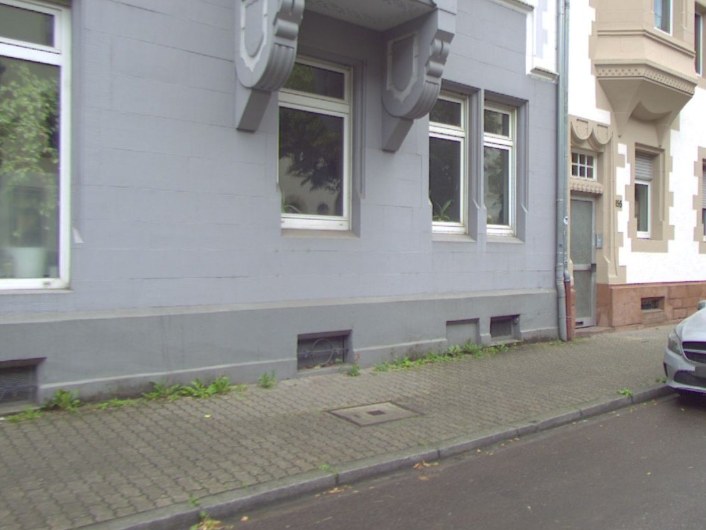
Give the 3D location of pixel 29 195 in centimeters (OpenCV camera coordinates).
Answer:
(-291, -61, 591)

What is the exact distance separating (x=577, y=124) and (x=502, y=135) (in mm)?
1757

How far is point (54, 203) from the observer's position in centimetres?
601

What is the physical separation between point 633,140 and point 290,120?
21.2ft

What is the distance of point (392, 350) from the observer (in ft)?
26.0

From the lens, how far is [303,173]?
30.9ft

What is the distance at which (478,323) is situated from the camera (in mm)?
9002

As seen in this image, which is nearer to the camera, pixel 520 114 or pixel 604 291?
pixel 520 114

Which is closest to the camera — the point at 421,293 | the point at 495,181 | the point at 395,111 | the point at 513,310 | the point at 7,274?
the point at 7,274

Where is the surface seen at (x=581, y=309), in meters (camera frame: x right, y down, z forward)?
(4.06, 0.75, 11.04)

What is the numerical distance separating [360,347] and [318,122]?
3.23m

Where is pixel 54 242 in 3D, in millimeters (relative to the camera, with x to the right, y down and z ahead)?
(-2732, -203, 6013)

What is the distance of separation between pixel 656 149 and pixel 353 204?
7.55 meters

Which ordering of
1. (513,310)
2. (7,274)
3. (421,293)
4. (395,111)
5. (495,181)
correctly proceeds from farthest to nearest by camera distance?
(495,181) > (513,310) > (421,293) > (395,111) > (7,274)

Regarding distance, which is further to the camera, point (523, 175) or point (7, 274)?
point (523, 175)

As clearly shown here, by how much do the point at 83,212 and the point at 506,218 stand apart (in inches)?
253

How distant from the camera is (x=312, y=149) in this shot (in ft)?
30.0

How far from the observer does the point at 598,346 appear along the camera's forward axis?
9.61 metres

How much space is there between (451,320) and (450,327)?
0.12 metres

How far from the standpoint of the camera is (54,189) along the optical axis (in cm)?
601

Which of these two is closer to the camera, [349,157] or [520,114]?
[349,157]

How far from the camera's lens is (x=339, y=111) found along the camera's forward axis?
7850mm

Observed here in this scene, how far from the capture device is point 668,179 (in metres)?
12.4
